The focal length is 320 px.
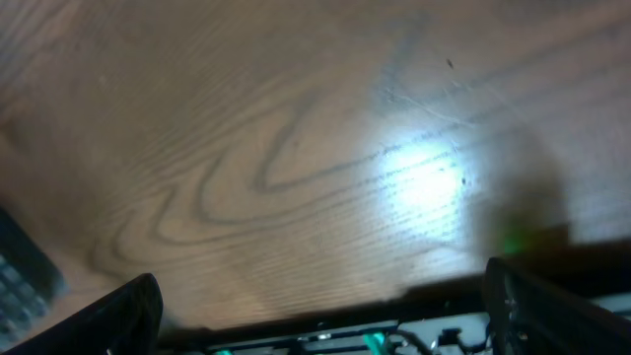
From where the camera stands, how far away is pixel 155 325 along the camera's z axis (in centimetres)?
9.3

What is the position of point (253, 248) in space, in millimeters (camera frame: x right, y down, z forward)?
(-62, 77, 340)

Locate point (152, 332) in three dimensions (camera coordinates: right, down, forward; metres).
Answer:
(-0.046, 0.045, 0.090)

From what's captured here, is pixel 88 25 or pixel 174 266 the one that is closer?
pixel 88 25

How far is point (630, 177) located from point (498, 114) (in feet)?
0.267

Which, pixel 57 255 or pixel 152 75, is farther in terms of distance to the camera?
pixel 57 255

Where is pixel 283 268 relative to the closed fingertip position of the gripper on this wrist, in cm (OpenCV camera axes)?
(-3.0, 6.2, 24.1)

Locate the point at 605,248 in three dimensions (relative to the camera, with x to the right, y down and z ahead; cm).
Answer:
(19.3, 4.8, 20.8)

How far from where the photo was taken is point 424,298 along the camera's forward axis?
11.15 inches

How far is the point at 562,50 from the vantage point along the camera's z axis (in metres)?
0.173

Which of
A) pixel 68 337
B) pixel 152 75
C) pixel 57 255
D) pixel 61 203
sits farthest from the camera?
pixel 57 255

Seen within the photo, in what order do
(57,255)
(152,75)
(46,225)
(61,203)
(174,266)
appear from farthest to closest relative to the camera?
(57,255), (46,225), (61,203), (174,266), (152,75)

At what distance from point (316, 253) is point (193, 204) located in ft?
0.475

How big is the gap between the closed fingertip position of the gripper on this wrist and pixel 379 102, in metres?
0.161

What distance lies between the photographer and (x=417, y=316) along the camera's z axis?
0.274 metres

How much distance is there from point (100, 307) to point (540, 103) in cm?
22.7

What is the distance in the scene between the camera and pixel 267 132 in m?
0.269

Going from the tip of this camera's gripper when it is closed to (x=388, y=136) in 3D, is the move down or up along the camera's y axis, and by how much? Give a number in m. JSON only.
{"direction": "up", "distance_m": 0.063}

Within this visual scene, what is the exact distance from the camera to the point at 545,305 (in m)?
0.070

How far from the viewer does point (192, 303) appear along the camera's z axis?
1.437 feet

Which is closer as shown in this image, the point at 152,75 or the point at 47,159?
the point at 152,75

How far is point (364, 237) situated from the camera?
278 mm

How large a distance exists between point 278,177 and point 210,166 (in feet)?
0.245

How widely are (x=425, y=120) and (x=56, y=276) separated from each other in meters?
0.677

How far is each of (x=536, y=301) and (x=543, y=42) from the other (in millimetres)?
162

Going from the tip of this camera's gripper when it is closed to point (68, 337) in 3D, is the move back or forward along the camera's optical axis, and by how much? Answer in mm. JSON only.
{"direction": "back", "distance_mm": 33}

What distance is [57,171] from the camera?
1.378 feet
